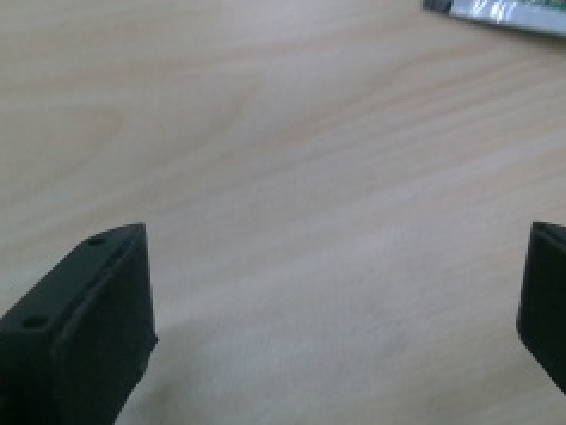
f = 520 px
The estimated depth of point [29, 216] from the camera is 13.8 cm.
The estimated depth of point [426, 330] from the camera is 13.0 cm.
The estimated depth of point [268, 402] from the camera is 12.1 cm.
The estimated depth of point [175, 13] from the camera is 17.6 cm.
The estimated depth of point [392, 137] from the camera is 15.7 cm.
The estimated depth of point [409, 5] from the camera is 18.4 cm.
